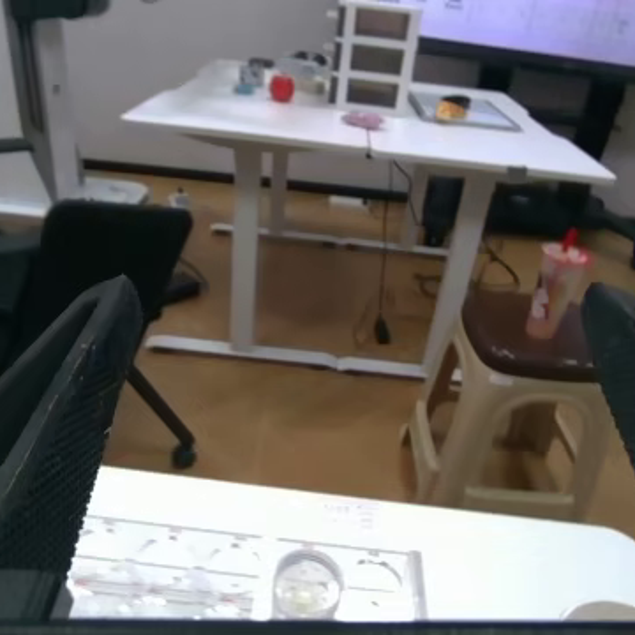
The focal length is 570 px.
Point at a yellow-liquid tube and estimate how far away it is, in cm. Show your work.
Pixel: (306, 579)
Opposite edges: (274, 584), (343, 584)
Apparent size = 343 - 274 = 69 px
True size ~ 3.5 cm
Depth = focal length * true size / apparent size = 570 * 3.5 / 69 = 28.9 cm
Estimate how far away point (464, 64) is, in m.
2.619
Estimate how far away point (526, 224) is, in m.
2.891
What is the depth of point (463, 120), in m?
1.664
